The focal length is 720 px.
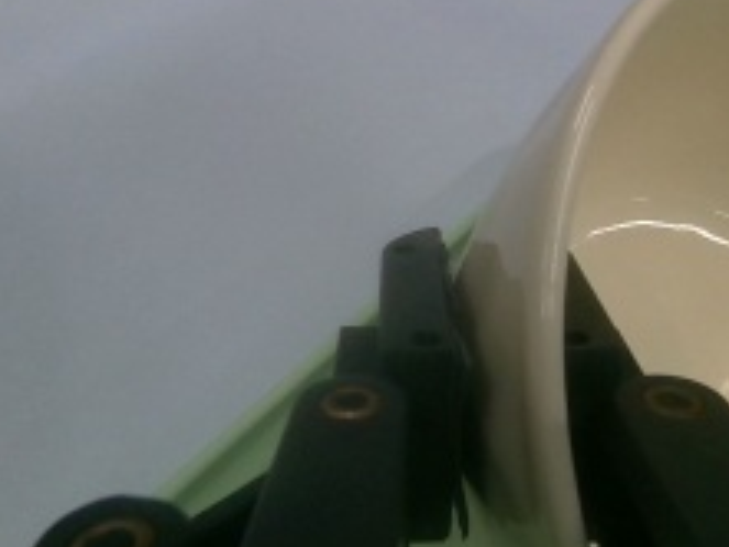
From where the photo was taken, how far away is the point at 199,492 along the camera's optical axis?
14.0 cm

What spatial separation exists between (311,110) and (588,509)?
14.2cm

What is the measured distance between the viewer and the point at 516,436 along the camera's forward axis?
70 millimetres

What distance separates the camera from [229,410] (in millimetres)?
155

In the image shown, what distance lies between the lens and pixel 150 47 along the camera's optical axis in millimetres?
178

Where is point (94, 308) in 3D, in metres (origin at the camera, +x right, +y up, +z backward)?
(-0.056, -0.007, -0.153)

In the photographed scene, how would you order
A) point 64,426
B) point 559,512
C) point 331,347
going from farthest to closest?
point 331,347 > point 64,426 > point 559,512

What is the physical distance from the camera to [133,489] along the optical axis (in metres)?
0.143

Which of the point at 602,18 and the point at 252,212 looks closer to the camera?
the point at 252,212

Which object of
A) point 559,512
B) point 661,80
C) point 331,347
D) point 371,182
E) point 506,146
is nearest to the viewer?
point 559,512

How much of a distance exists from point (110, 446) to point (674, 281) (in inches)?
4.44

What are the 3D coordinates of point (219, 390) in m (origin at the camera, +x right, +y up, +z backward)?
(-0.031, -0.025, -0.156)

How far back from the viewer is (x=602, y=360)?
0.071m

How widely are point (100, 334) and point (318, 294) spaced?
0.049 m

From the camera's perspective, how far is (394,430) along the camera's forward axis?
0.065 metres

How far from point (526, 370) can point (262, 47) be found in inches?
5.77

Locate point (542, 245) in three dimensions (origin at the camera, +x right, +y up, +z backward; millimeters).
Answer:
(17, 3, -68)

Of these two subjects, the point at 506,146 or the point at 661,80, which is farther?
the point at 506,146

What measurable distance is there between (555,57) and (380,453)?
0.198m

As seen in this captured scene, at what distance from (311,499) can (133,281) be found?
0.111 metres

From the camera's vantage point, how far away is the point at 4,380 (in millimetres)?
143

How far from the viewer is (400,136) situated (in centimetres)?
19.6

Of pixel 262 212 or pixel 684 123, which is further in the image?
pixel 262 212
